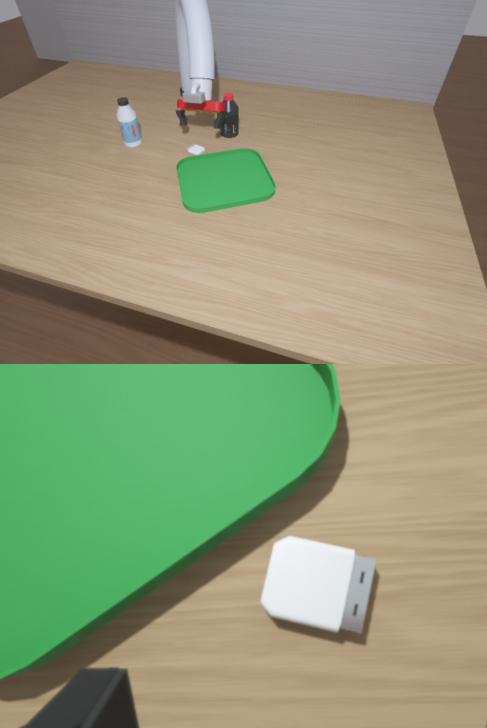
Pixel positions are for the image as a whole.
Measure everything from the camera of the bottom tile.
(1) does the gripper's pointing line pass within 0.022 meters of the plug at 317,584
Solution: Yes.
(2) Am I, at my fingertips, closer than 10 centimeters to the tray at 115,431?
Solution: No.
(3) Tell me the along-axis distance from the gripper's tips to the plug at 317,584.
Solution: 64 millimeters.
